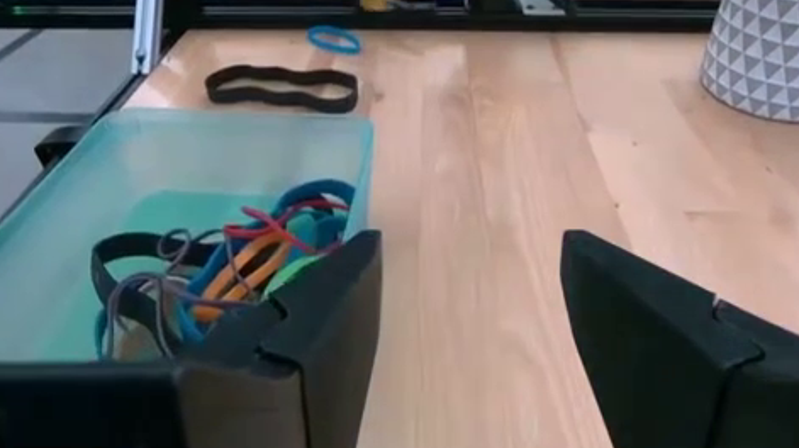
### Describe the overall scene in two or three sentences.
A gripper is positioned over a light wooden tabletop, next to a translucent teal container filled with colorful bands. A black band and a small blue band lie on the table behind the container. At the upper right is part of a round object with a grey and white triangle pattern.

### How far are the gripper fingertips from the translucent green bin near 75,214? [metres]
Straight-line range from the fingertips to the translucent green bin near 75,214: 0.337 metres.

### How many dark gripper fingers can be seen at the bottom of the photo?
Two dark gripper fingers can be seen.

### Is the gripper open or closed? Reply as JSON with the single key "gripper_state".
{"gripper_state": "open"}

